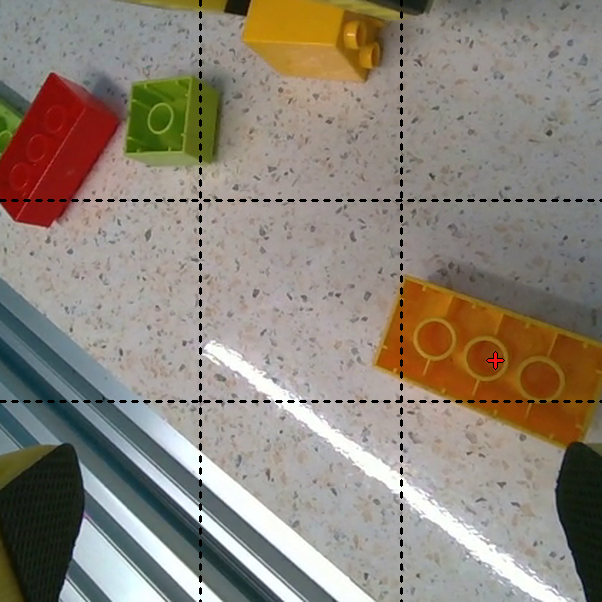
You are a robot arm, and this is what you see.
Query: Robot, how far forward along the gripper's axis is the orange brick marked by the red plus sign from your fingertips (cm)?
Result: 6.7 cm more.
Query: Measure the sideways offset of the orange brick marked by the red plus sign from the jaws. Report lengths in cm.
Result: Estimate: 5.3 cm to the right.
